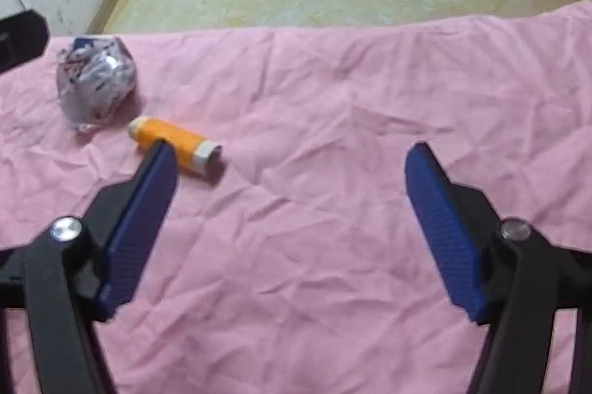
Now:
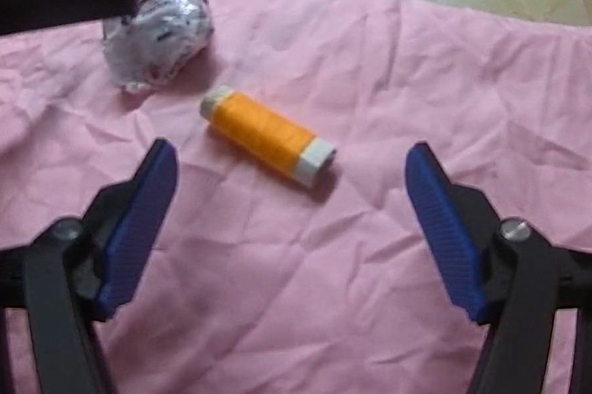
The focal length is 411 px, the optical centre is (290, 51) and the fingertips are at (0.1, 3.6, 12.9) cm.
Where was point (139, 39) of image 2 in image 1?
[84, 91]
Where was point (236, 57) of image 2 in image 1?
[153, 94]
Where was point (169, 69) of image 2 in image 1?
[107, 110]
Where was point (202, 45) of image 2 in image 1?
[129, 89]
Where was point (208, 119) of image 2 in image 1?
[136, 141]
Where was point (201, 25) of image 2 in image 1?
[124, 75]
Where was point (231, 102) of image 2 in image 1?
[148, 125]
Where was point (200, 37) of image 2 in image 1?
[125, 83]
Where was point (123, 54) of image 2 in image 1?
[74, 104]
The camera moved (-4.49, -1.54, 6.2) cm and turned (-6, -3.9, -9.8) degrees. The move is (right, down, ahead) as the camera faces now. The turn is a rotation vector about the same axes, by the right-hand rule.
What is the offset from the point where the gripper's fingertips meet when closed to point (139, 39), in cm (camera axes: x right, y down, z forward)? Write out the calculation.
Match in image 1: (84, 91)
Lens distortion: too large to triangulate
Estimated depth ≈ 18.7 cm
Right of the camera ≈ -7.2 cm
Down from the camera ≈ -0.6 cm
Offset = (right, down, depth) - fingertips = (-7.2, -0.6, 18.7) - (0.1, 3.6, 12.9) = (-7.3, -4.2, 5.8) cm
Is that point where the fingertips would close? no
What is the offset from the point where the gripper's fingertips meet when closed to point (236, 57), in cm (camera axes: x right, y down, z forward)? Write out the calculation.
Match in image 1: (153, 94)
Lens distortion: too large to triangulate
Estimated depth ≈ 19.6 cm
Right of the camera = (x - centre x) · depth / focal length = (236 - 290) · 19.6 / 411 = -2.6 cm
Down from the camera = (y - centre y) · depth / focal length = (57 - 51) · 19.6 / 411 = 0.3 cm
Offset = (right, down, depth) - fingertips = (-2.6, 0.3, 19.6) - (0.1, 3.6, 12.9) = (-2.7, -3.3, 6.7) cm
Is that point where the fingertips would close? no
